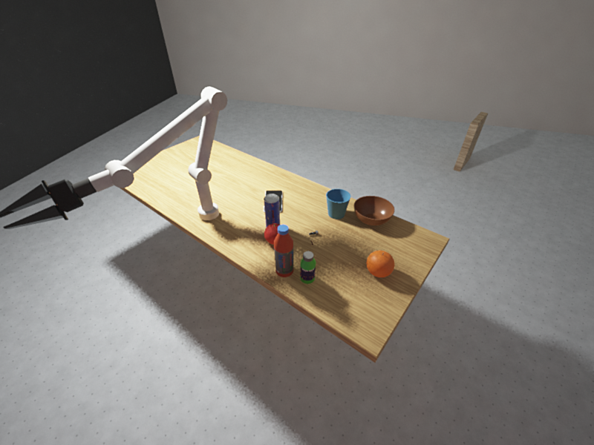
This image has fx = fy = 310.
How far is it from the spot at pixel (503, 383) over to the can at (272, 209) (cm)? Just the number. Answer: 122.6
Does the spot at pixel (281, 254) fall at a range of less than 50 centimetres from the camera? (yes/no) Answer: no
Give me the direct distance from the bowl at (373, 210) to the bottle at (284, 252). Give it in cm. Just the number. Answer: 47.9
